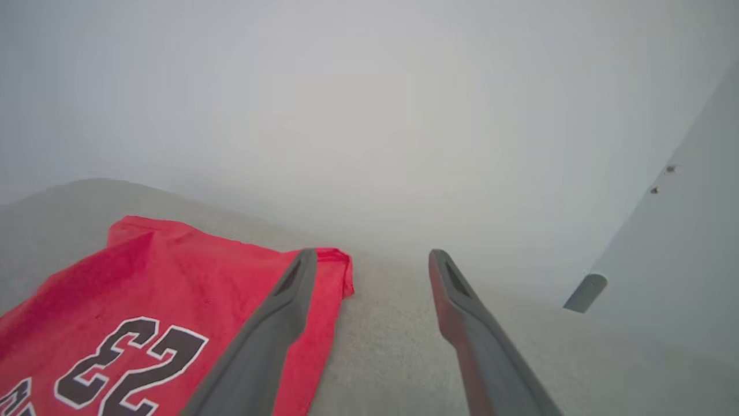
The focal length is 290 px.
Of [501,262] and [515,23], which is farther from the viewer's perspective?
[501,262]

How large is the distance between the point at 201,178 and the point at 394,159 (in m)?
0.442

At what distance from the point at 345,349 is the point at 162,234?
278 millimetres

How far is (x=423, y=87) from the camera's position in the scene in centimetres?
38.5

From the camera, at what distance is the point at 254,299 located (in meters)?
0.287

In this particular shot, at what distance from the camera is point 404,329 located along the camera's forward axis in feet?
0.922

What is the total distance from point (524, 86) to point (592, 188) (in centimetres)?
16.9

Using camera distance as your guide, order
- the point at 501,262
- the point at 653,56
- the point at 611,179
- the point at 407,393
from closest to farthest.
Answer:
the point at 407,393 → the point at 653,56 → the point at 611,179 → the point at 501,262

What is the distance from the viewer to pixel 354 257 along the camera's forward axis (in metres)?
0.364

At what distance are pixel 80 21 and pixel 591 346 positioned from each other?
3.098 ft

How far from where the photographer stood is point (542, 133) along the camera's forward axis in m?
0.366

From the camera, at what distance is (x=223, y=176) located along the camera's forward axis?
601 mm

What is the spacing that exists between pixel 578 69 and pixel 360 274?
34.1 centimetres

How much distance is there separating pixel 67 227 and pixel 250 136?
0.945 ft

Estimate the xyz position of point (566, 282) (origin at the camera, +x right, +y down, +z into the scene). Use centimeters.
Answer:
(32.6, 12.3, 46.8)

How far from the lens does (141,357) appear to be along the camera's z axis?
23.5 cm

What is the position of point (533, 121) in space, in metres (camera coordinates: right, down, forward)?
(0.210, -0.110, 0.362)

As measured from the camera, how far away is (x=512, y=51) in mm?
330

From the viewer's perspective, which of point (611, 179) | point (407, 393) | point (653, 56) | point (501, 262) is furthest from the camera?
point (501, 262)

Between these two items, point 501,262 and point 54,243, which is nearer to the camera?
point 54,243

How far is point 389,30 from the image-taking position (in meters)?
0.360

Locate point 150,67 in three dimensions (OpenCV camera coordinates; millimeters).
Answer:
(-398, -255, 514)

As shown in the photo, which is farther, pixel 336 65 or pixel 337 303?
pixel 336 65
